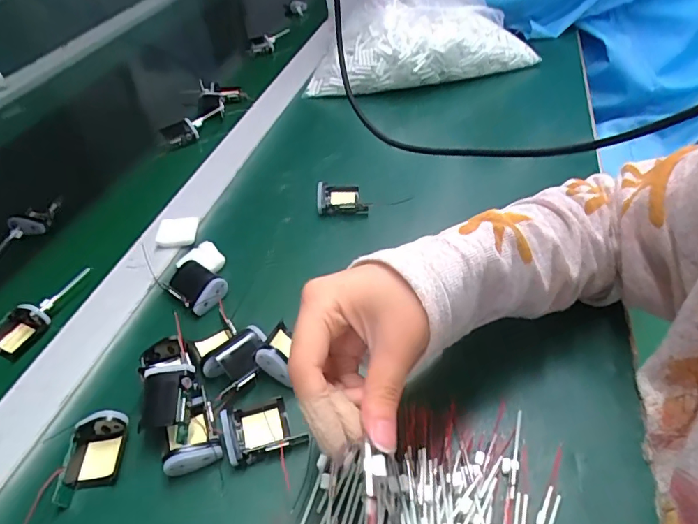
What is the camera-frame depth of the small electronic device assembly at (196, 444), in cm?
31.2
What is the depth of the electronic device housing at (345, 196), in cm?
49.5
